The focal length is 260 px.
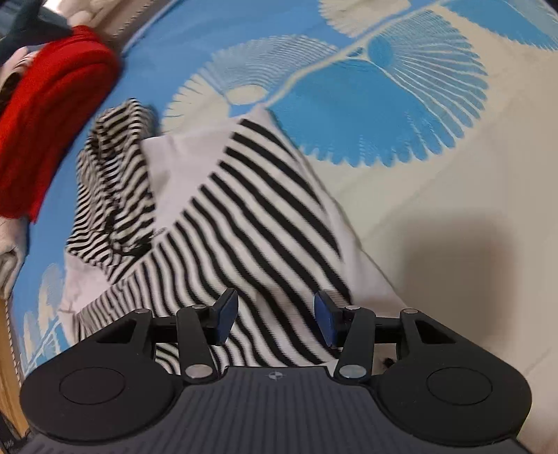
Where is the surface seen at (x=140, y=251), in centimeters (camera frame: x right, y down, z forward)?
(-17.1, 2.1, 29.2)

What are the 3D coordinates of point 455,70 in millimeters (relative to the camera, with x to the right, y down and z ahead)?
(175, -162, 175)

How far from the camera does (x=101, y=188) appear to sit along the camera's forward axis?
1.161 ft

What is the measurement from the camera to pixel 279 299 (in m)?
0.207

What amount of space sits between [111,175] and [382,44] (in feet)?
1.399

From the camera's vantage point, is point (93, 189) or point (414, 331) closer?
point (414, 331)

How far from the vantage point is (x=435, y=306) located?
156 millimetres

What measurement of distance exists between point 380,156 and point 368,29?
0.181m

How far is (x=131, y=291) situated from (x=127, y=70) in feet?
1.811

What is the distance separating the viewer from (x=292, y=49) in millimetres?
262

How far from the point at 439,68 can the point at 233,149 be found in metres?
0.229

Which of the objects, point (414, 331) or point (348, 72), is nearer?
point (414, 331)

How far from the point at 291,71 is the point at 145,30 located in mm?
616

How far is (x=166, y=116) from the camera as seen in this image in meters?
0.336

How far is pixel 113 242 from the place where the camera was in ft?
1.013

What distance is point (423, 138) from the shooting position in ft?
0.600

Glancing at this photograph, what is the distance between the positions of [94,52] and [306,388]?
75.7cm

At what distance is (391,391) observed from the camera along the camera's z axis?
48mm

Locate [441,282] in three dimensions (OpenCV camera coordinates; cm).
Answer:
(11.7, 3.4, 15.8)

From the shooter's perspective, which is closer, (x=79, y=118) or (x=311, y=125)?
(x=311, y=125)

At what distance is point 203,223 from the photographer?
0.250 meters

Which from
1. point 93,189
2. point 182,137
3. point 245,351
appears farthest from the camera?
point 93,189

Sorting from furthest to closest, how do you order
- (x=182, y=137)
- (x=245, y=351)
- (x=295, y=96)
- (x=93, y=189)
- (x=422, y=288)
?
(x=93, y=189)
(x=182, y=137)
(x=295, y=96)
(x=245, y=351)
(x=422, y=288)
